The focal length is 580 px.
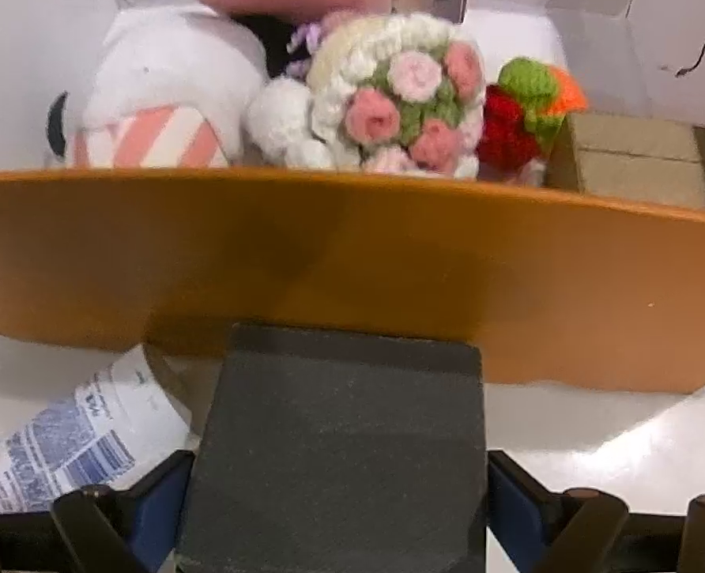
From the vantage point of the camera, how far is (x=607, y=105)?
270 millimetres

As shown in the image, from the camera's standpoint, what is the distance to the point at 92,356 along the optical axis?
0.750 ft

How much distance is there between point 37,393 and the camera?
0.220 m

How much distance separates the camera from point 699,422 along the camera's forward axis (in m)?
0.205

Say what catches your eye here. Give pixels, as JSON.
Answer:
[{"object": "orange box", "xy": [351, 271]}, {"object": "dark gray box", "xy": [340, 461]}]

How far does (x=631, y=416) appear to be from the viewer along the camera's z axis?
0.210 meters

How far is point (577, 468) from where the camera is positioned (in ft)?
0.664

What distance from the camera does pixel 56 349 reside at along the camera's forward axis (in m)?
0.231

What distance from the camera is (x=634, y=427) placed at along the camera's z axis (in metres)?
0.208
